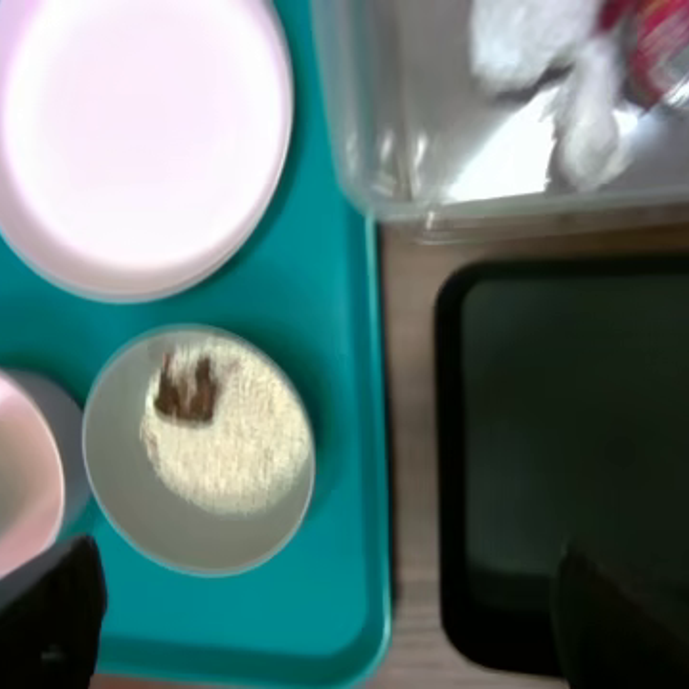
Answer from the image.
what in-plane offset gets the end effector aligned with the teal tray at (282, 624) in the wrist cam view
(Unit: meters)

Left: 0.026 metres / down: 0.218 metres

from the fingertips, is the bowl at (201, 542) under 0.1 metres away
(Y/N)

N

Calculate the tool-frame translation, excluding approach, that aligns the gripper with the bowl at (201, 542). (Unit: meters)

Left: 0.066 metres / down: 0.160 metres

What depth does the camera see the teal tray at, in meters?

About 0.347 metres

